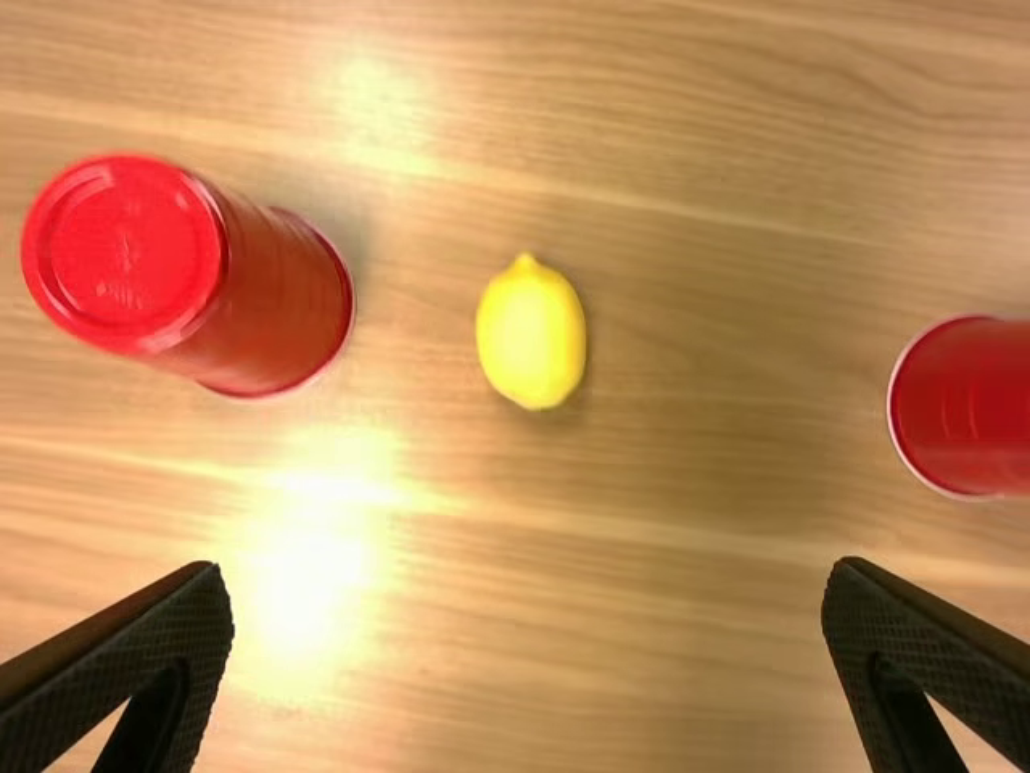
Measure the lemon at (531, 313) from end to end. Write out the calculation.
Actual span ≈ 6.8 cm
Endpoints: (531, 255), (531, 409)
Apparent span = 409 − 255 = 154 px
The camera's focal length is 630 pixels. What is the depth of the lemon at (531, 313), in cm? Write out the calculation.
Depth = focal length × actual span ÷ apparent span = 630 × 6.8 ÷ 154 = 27.8 cm
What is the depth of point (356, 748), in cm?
30.4
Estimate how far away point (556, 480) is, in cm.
31.2
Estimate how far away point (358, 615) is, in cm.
30.5
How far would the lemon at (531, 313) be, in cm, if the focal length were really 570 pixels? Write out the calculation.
Depth = focal length × actual span ÷ apparent span = 570 × 6.8 ÷ 154 = 25.2 cm
